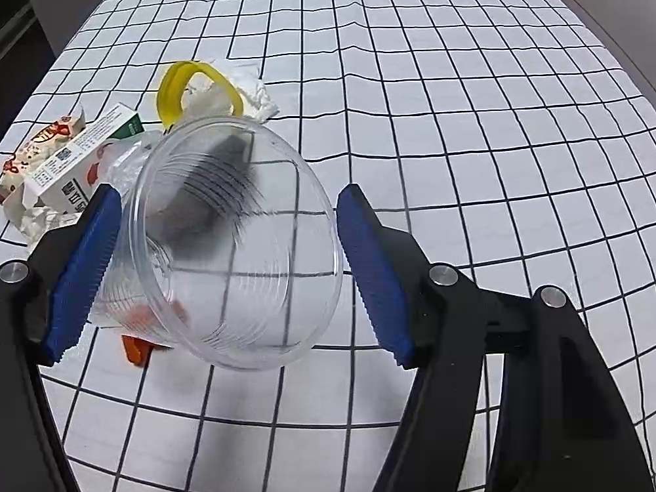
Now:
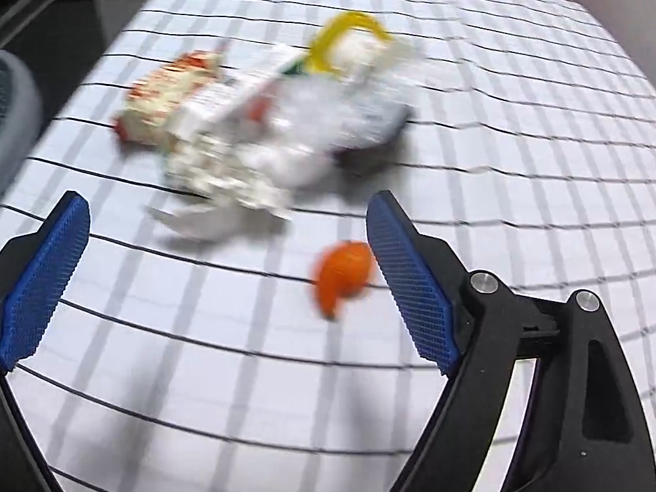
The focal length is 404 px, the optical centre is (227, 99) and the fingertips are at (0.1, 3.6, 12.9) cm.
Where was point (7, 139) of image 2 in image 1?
out of view
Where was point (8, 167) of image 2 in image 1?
out of view
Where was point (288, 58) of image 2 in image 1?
[123, 119]
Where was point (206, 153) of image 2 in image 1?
[44, 224]
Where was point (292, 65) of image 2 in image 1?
[123, 127]
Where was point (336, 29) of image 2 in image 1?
[173, 79]
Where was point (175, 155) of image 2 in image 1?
[21, 228]
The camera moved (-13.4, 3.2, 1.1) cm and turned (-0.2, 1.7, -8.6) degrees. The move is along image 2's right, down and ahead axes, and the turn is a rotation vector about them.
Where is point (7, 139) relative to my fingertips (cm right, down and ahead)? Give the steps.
In image 1: out of view, so can't triangulate
Depth by eye: about 27.1 cm
Right of the camera: about -16.6 cm
Down from the camera: about 3.0 cm
From the fingertips = (right, down, depth) - fingertips = (-16.6, 3.0, 27.1) - (0.1, 3.6, 12.9) = (-16.7, -0.6, 14.2) cm
Between the fingers? no
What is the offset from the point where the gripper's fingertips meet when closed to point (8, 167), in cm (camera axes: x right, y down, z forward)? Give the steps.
In image 1: out of view, so can't triangulate
Depth by eye: about 26.4 cm
Right of the camera: about -16.2 cm
Down from the camera: about 5.0 cm
From the fingertips = (right, down, depth) - fingertips = (-16.2, 5.0, 26.4) - (0.1, 3.6, 12.9) = (-16.3, 1.4, 13.5) cm
Between the fingers? no
